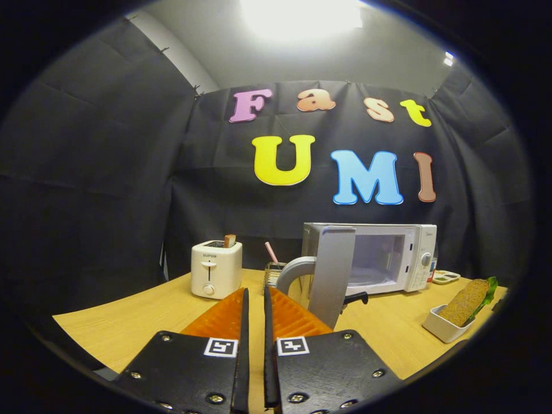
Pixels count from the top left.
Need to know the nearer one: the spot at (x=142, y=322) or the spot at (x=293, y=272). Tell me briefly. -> Closer: the spot at (x=293, y=272)
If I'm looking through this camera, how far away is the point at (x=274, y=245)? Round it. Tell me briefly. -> Estimated at 82 centimetres.
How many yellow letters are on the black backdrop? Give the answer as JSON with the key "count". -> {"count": 2}
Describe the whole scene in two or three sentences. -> A gripper with orange fingers reaches over a light wooden table holding a toaster, a microwave with its door open, and a sandwich-like item in a white dish. Black cloth hangs behind the table, decorated with large colourful letters.
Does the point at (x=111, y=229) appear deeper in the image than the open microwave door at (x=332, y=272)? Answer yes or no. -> yes
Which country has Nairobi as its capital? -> Kenya
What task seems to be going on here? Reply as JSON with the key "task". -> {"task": "opening or closing the microwave door with the gripper"}
